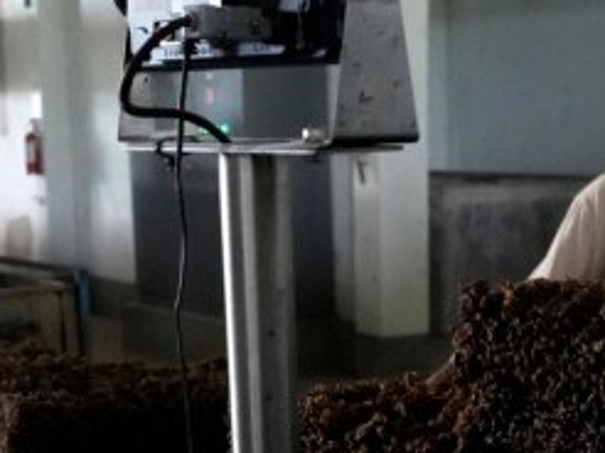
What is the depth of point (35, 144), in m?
7.098
